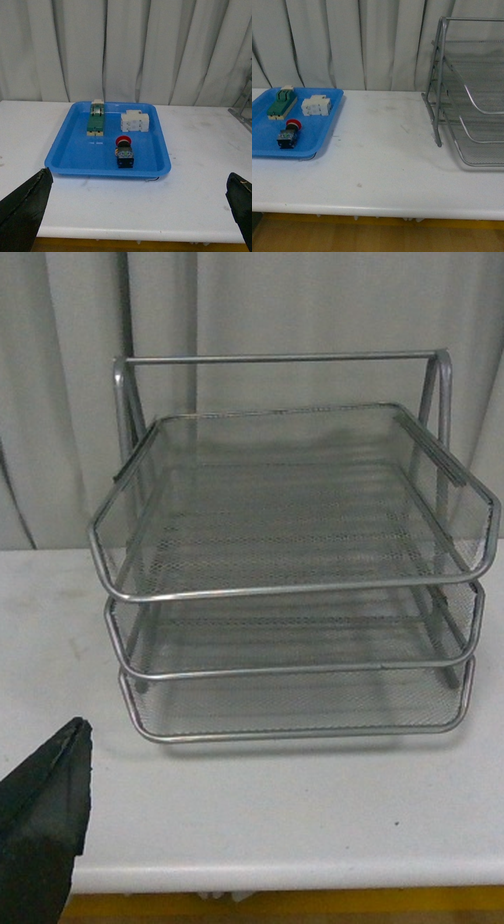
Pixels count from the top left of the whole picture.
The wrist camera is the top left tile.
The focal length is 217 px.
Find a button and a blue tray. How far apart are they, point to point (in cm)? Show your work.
Button: at (124, 150), depth ≈ 48.2 cm
Blue tray: at (73, 157), depth ≈ 51.2 cm
Offset across the image ≈ 12.1 cm
Depth offset = 51.2 - 48.2 = 3.0 cm
Straight-line distance = sqrt(offset across the image^2 + depth offset^2) = sqrt(12.1^2 + 3.0^2) = 12.5 cm
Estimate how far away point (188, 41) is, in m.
0.620
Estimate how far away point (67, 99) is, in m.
0.749
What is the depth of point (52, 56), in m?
0.660
